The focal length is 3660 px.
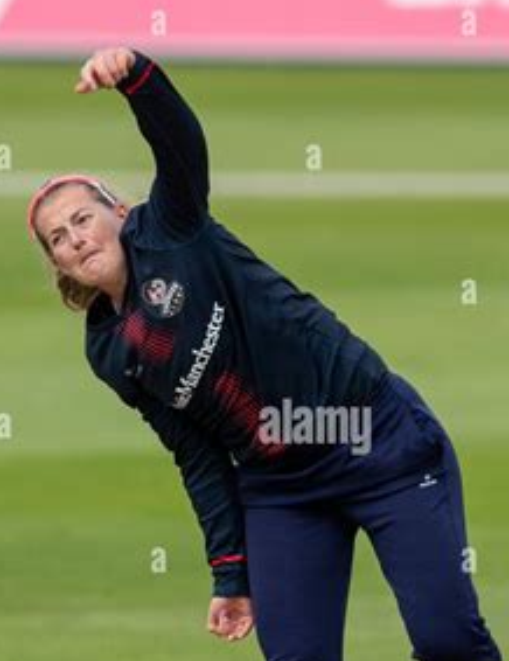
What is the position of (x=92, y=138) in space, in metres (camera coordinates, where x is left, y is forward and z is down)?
(1.54, 34.91, -1.82)

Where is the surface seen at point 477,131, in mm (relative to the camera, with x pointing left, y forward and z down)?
(-2166, 35573, -1927)

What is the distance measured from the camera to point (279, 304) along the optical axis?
1003 cm

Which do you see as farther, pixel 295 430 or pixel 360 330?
pixel 360 330

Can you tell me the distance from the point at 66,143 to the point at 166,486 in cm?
1397

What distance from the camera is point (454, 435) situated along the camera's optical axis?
22381mm

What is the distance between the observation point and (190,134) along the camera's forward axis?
383 inches

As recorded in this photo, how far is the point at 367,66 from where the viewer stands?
128 feet

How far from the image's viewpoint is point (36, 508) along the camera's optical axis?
20.1 metres

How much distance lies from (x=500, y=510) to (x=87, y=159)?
1419 centimetres

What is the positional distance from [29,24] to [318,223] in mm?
7351

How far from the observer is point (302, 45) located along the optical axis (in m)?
37.3

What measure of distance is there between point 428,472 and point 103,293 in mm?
1034

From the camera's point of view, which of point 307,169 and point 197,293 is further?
point 307,169

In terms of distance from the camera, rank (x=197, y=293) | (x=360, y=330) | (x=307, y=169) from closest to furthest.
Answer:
1. (x=197, y=293)
2. (x=360, y=330)
3. (x=307, y=169)

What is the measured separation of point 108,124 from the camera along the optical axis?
118 feet

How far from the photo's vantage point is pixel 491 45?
122ft

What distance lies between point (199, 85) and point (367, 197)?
6143 mm

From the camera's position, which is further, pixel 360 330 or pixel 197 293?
pixel 360 330

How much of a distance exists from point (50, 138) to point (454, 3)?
16.2 feet

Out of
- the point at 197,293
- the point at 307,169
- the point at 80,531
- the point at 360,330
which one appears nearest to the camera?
the point at 197,293

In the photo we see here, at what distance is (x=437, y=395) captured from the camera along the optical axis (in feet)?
77.6

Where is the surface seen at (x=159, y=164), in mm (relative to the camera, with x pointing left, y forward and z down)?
(251, 9749, -440)
